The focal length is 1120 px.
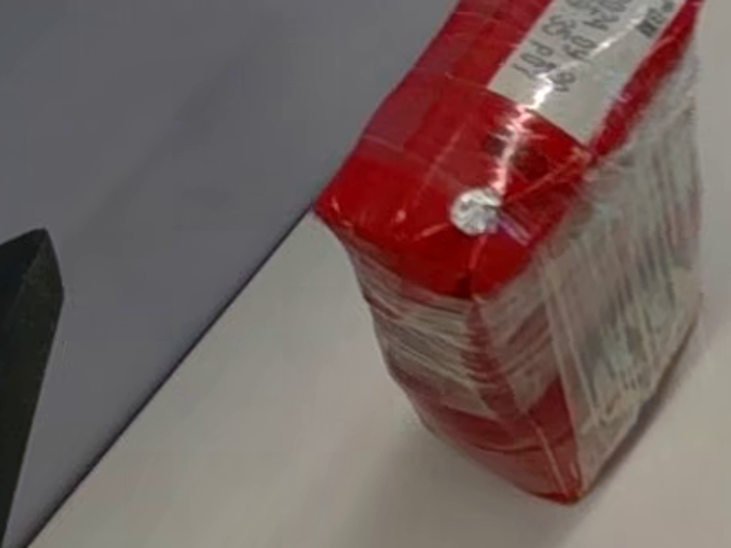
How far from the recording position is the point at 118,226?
0.656 ft

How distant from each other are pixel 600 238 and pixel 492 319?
2.0cm

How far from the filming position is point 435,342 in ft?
0.465

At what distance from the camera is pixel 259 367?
226mm

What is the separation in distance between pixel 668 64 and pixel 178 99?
9.4 cm

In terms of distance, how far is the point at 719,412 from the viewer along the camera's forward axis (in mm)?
197

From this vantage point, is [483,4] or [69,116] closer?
[483,4]

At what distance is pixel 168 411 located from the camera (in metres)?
0.227

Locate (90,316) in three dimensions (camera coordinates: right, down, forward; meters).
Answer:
(-0.050, 0.008, 0.206)

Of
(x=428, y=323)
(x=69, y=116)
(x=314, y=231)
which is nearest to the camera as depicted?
(x=428, y=323)

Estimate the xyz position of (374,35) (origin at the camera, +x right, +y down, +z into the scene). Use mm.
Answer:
(2, -49, 233)

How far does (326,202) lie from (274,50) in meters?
0.082

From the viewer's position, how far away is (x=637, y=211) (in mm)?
148

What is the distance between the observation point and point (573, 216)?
0.133 metres

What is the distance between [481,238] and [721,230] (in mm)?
103

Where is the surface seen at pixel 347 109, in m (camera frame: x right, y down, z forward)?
(-0.003, -0.034, 0.236)

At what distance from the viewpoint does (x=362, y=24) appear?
0.228m

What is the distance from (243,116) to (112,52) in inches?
1.43

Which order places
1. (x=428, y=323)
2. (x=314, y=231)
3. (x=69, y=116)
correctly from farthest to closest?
(x=314, y=231) > (x=69, y=116) > (x=428, y=323)

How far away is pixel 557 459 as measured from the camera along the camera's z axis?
0.171 metres

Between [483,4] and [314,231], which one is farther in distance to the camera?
[314,231]

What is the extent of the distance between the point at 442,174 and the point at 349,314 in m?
0.098

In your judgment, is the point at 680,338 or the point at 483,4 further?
the point at 680,338
